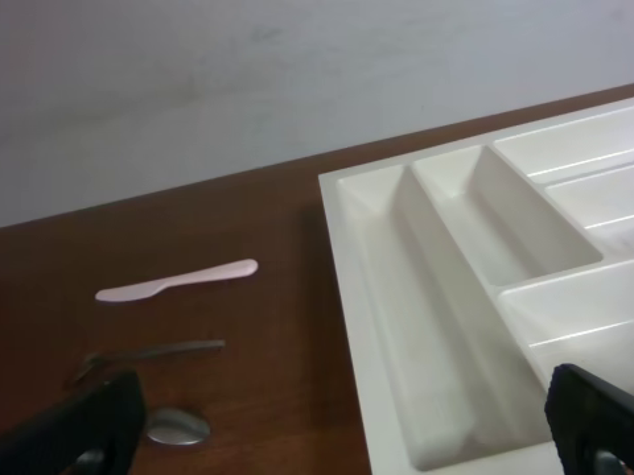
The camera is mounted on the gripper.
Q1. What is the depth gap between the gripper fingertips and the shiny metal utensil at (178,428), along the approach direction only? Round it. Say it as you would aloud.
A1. Thirteen centimetres

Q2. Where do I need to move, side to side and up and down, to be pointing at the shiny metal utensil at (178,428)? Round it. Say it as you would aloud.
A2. Left eleven centimetres and down sixteen centimetres

